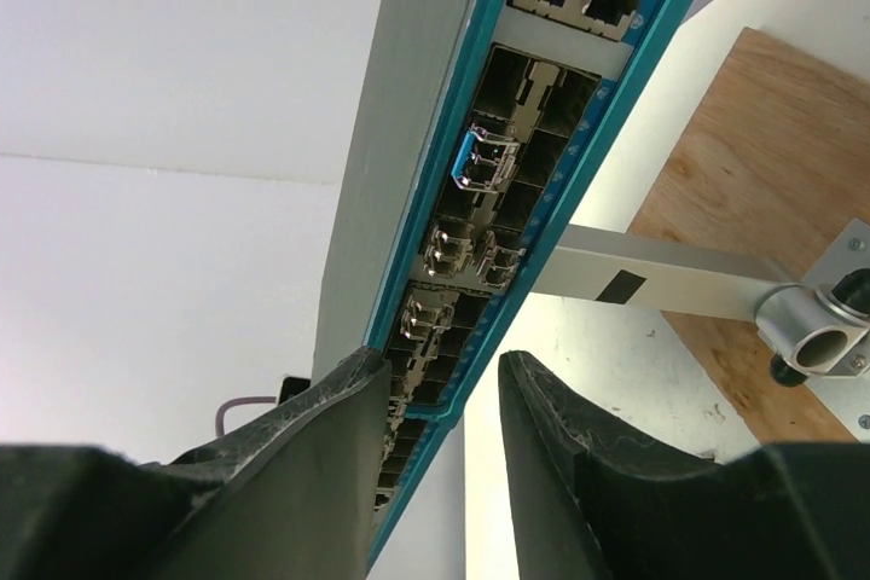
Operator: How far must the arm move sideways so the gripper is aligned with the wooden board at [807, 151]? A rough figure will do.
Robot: 24 cm right
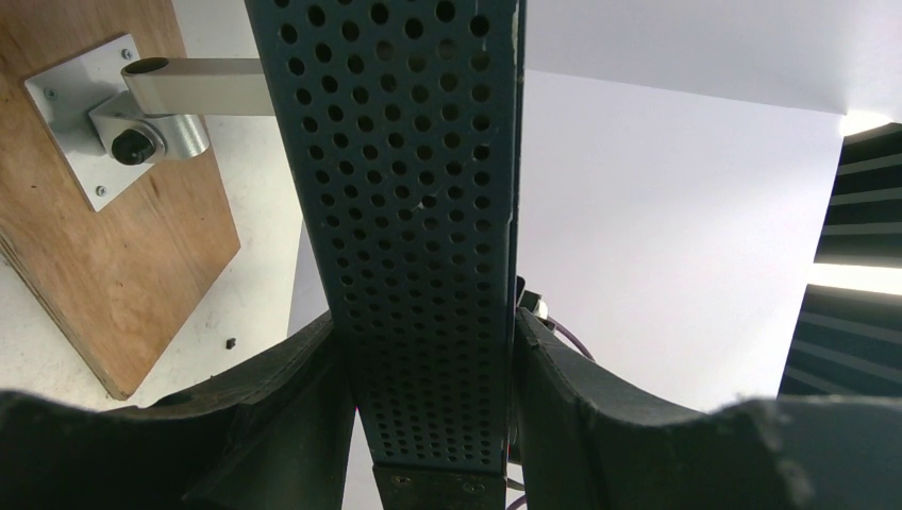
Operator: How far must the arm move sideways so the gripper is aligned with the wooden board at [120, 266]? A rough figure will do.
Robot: 27 cm left
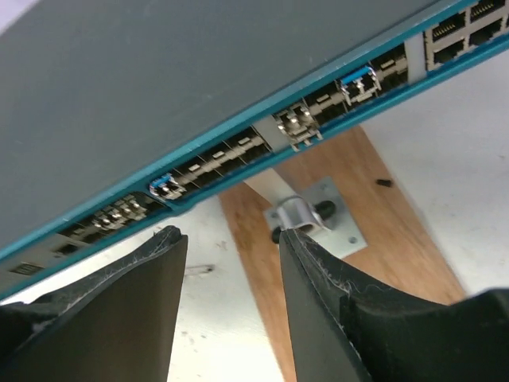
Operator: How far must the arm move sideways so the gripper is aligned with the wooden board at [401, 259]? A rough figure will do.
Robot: 18 cm right
